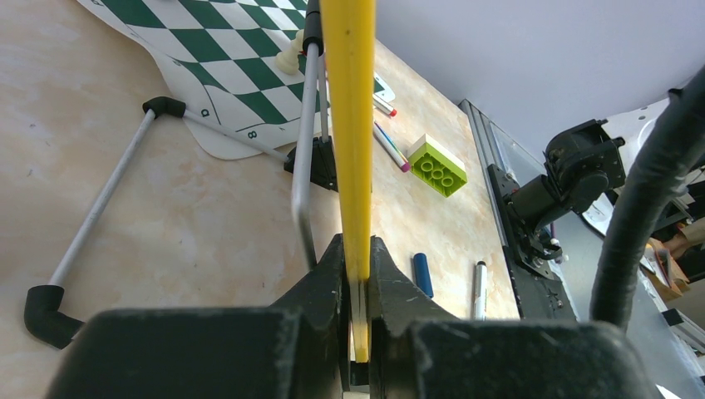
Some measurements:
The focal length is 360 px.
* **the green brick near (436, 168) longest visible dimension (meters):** 0.072
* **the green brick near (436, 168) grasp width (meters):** 0.042
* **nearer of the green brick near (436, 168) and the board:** board
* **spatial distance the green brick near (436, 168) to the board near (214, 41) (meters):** 0.254
